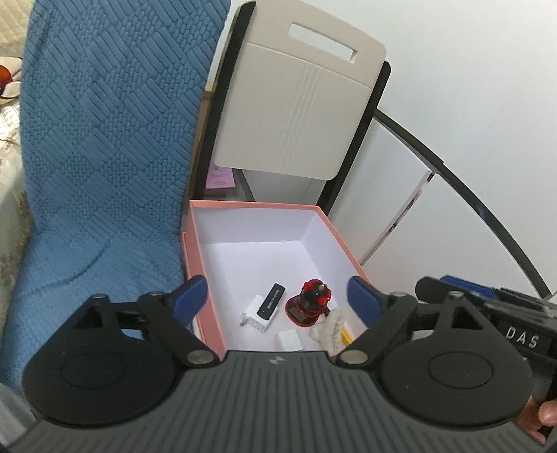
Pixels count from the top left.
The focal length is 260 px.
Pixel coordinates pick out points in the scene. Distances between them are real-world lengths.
> Distance, the point at (194, 371) to the point at (262, 281)?
Approx. 48.9 cm
> Let me know the depth of the point at (194, 371).
Approx. 5.4 cm
> in the picture how much farther away the point at (262, 281) is than the point at (104, 51)
Approx. 27.0 cm
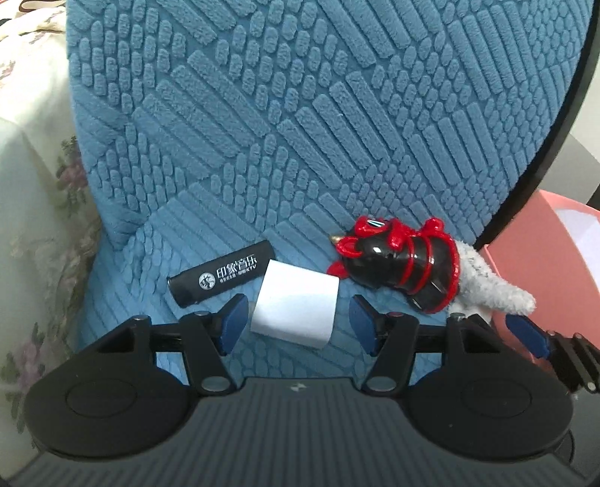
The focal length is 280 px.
> Distance, the point at (148, 242) to the point at (235, 200)?
Approx. 8.1 cm
> Let me know the depth of the point at (312, 48).
Approx. 12.0 cm
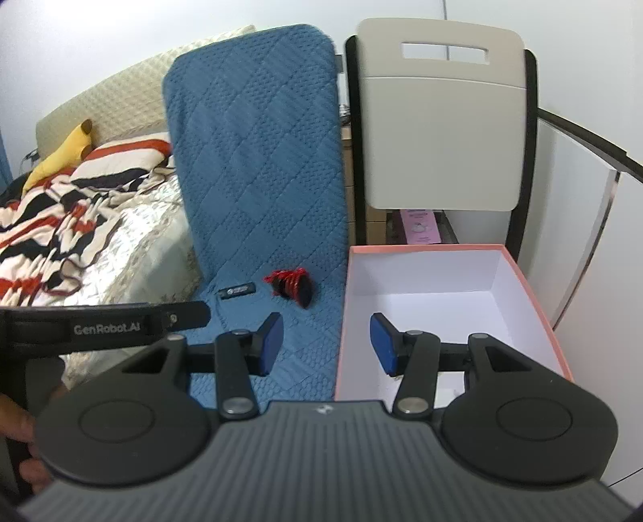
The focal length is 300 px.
> Distance, the point at (273, 40) to the point at (508, 304)?
Approx. 62.6 cm
> Let me know the depth of the point at (273, 40).
Approx. 40.4 cm
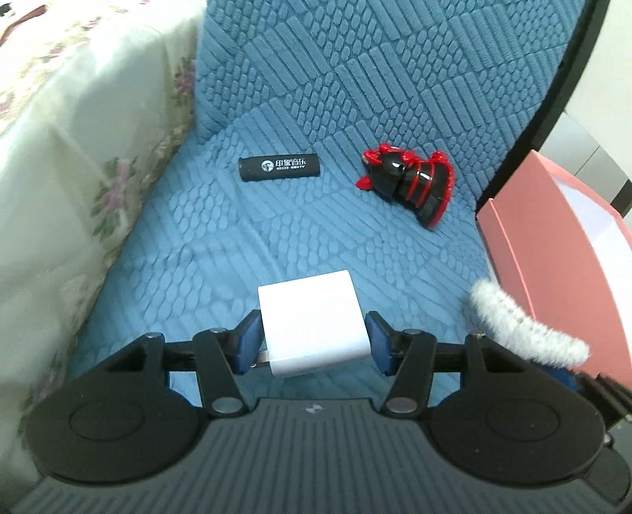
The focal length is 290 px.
> Distance, the point at (421, 311) to the point at (94, 228)?
Approx. 25.8 cm
> Let me know the depth of the point at (421, 311).
Approx. 23.3 cm
